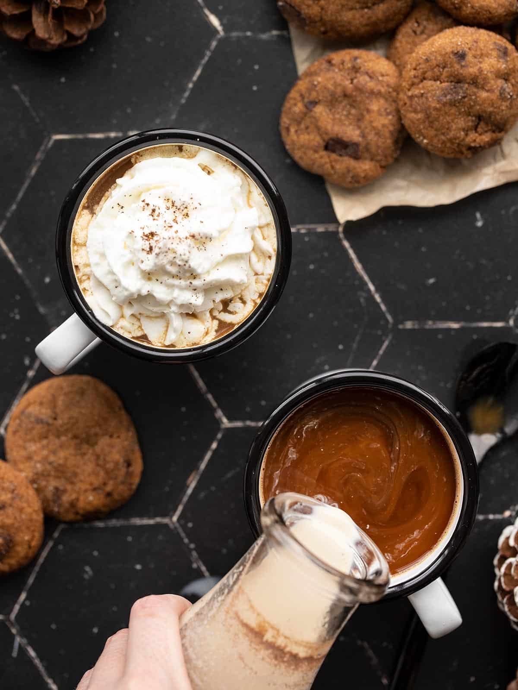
Edge to edge, the cookie at pixel (74, 446) spans 2.4 inches.
The black ceramic mug at pixel (466, 489) is roughly 3.4 inches across.
The cream swirl in coffee at pixel (176, 248) appears at a camera distance of 15.0 inches.
The real-world length of the caramel-colored coffee at pixel (369, 468) comes to approximately 2.9 inches.
